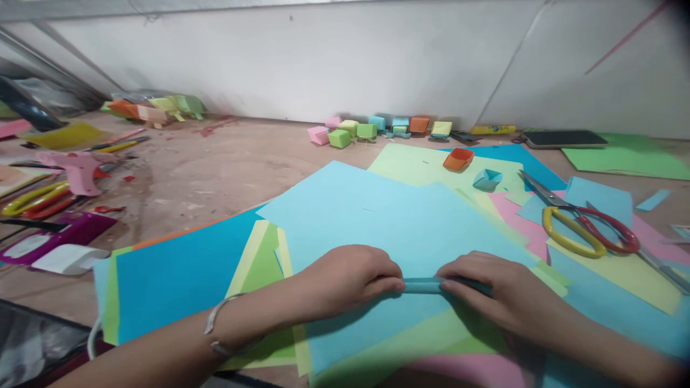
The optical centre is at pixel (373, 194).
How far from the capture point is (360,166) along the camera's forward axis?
1.212 ft

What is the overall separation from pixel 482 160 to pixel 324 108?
17.53 inches

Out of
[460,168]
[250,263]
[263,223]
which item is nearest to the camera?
[250,263]

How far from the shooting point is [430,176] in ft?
1.116

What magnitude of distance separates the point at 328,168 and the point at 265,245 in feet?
0.720

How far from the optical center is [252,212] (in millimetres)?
303

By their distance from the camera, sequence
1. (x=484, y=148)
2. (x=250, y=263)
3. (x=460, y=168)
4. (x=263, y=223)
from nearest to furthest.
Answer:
(x=250, y=263), (x=263, y=223), (x=460, y=168), (x=484, y=148)

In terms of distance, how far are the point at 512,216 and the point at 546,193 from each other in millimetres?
90

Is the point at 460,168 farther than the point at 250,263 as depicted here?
Yes

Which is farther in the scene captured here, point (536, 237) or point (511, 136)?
point (511, 136)

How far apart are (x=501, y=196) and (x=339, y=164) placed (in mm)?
324

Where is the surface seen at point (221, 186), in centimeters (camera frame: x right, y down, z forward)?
(-31.4, -2.1, 35.4)

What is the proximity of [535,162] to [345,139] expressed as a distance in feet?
1.388

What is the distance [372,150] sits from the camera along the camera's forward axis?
16.21 inches

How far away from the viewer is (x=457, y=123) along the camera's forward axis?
434 millimetres

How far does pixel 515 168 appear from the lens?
1.159 ft

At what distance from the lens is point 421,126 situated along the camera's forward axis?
16.35 inches

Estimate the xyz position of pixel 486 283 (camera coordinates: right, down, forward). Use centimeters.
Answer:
(10.5, 11.2, 16.1)

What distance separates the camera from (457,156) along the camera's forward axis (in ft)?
1.095

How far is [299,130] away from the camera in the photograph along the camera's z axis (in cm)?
50.0

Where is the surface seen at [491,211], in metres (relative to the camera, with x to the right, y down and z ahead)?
(0.196, 0.038, 0.284)

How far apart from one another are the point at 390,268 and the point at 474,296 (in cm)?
8.8

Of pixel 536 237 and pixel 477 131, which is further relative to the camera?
pixel 477 131
